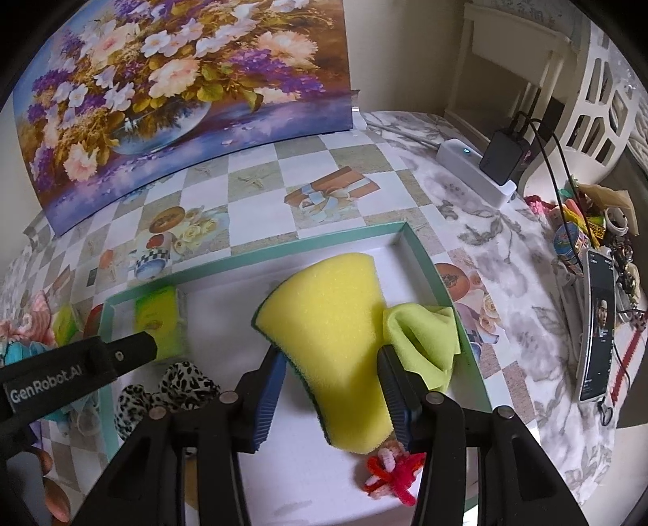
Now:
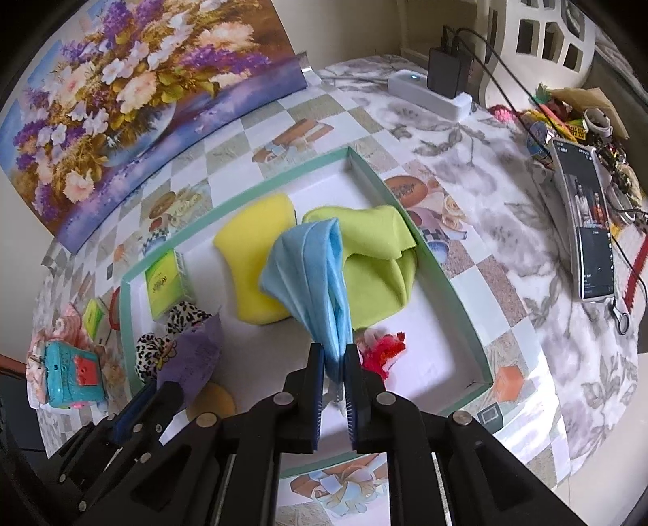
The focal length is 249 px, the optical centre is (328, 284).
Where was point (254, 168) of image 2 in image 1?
[285, 210]
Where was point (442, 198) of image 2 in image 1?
[481, 296]
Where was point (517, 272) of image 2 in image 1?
[533, 377]
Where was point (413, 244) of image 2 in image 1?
[459, 349]
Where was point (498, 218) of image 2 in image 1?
[525, 322]
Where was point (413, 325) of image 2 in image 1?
hidden
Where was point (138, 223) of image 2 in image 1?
[135, 232]
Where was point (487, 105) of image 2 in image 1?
[524, 194]
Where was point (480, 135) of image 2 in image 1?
[517, 227]
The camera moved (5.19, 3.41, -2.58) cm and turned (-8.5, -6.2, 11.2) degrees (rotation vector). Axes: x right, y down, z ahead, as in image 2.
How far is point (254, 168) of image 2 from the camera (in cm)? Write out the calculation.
Match in image 1: (285, 210)
Lens distortion: too large to triangulate
Depth ≈ 26.0 cm
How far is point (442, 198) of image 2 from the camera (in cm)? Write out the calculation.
Match in image 1: (481, 296)
Lens distortion: too large to triangulate
Depth ≈ 20.6 cm
